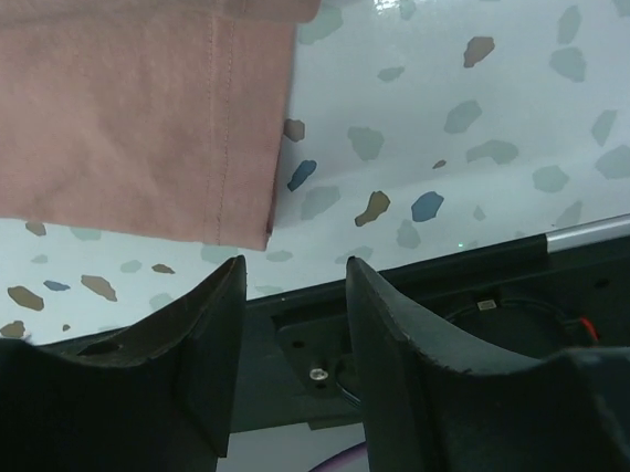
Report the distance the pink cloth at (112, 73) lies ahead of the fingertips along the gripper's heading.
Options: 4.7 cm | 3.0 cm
4.7 cm
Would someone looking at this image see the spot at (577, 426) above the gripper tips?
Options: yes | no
no
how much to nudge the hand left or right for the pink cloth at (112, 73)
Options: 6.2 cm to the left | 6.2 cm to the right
6.2 cm to the left
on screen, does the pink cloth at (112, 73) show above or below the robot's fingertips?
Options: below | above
above
